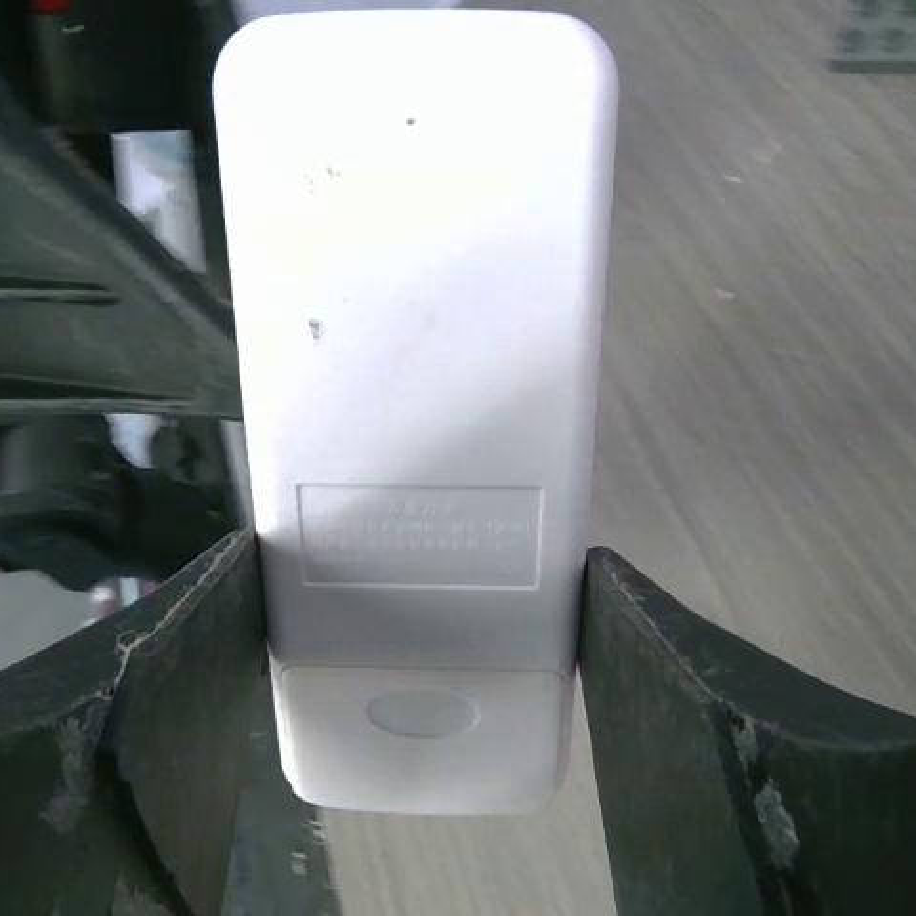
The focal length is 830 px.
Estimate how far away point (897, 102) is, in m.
0.329
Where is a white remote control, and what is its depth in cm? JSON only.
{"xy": [415, 123], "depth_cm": 10.5}
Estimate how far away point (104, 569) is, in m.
0.429
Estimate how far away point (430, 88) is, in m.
0.104
